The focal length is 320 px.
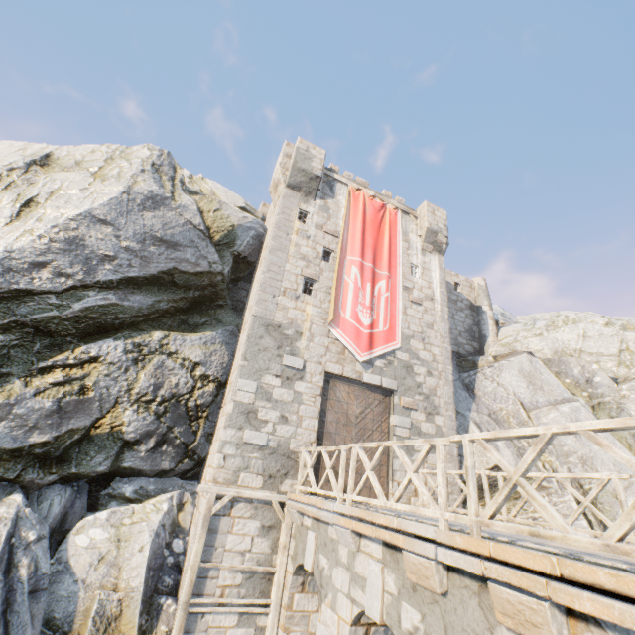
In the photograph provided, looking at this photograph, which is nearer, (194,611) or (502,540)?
(502,540)

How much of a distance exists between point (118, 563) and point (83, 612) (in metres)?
1.00

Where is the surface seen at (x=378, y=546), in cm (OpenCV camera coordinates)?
(106, 399, 554)

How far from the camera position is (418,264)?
15828 millimetres

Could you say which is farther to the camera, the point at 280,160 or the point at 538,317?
the point at 538,317

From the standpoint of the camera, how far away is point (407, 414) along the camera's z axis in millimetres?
12188

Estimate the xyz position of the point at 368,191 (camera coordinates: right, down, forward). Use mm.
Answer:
(2608, -6405, 16203)

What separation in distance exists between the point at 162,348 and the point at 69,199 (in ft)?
18.2

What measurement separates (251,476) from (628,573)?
836 centimetres

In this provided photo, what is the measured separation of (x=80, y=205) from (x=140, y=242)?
1.87m

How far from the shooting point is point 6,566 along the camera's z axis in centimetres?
641

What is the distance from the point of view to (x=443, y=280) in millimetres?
16062

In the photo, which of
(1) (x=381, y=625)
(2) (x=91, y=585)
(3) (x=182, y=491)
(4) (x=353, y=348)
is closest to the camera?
(1) (x=381, y=625)

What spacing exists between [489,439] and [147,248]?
11.3 m

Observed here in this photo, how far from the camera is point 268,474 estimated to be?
30.8ft

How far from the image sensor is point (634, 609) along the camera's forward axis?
7.86 feet

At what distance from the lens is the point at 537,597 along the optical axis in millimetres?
3037

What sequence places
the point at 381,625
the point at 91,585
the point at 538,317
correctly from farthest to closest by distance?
the point at 538,317 > the point at 91,585 > the point at 381,625

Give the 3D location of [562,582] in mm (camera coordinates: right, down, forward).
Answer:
(2264, 2457, 2939)

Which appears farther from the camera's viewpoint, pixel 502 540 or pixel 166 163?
pixel 166 163

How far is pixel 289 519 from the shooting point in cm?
898

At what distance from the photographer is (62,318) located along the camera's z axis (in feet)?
28.9

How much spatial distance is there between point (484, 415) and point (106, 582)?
586 inches
